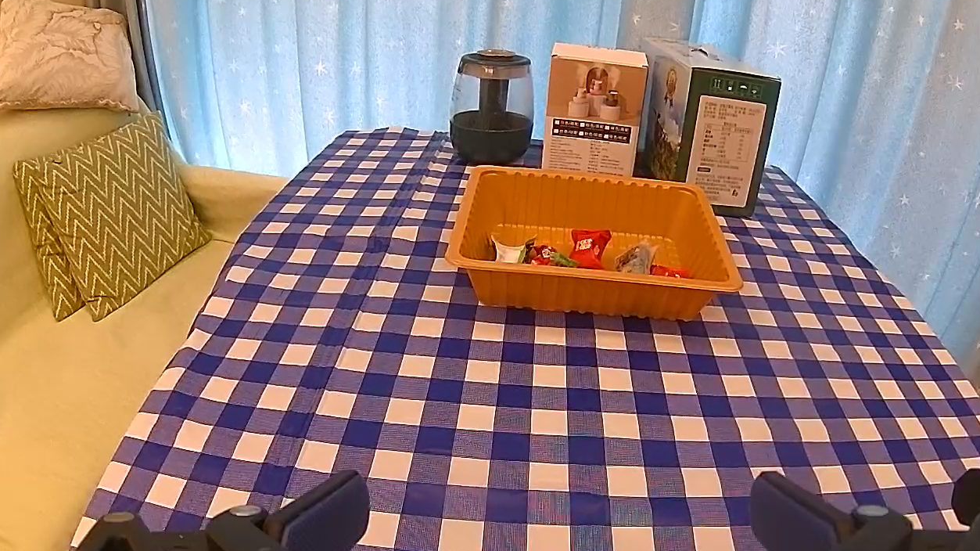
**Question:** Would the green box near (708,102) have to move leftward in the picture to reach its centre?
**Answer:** yes

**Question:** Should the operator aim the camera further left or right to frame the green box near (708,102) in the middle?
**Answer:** right

